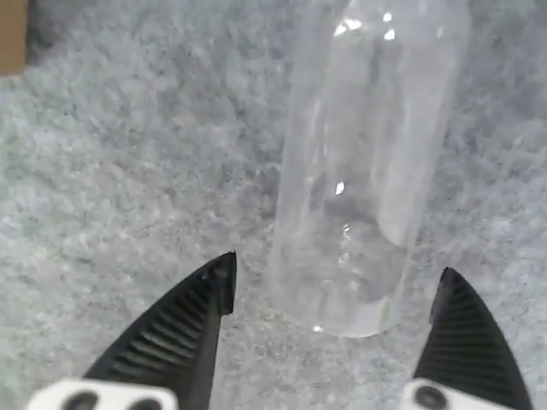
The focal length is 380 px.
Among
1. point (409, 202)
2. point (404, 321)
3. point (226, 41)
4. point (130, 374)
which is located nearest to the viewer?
point (130, 374)

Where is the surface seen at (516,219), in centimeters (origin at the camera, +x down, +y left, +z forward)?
(0.5, -8.8, 14.5)

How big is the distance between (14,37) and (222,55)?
2.32 inches

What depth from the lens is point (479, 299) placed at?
0.358 feet

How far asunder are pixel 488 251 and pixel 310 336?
0.259 ft

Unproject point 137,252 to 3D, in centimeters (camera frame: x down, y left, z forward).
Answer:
(1.8, 5.5, 14.7)

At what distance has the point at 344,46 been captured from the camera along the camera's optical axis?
0.398ft

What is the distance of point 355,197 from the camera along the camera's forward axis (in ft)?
0.459

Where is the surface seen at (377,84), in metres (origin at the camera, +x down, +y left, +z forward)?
(-0.039, -0.031, 0.125)

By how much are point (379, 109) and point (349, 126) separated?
0.036 ft

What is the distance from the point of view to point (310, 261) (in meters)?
0.150

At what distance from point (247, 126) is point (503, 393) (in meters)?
0.100

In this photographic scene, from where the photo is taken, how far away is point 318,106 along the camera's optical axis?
128mm

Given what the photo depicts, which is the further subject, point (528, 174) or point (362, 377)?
point (362, 377)

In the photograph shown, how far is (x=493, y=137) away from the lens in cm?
13.3

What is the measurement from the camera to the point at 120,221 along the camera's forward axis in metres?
0.142

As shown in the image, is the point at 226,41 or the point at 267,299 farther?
the point at 267,299

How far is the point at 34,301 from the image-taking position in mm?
154

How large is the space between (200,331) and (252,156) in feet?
0.202

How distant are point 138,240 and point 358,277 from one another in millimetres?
86

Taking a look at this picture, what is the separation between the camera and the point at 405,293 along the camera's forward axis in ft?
0.513

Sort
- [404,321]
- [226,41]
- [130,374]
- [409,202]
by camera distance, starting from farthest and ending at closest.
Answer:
[404,321] > [409,202] > [226,41] > [130,374]

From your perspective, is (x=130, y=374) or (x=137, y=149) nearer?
(x=130, y=374)
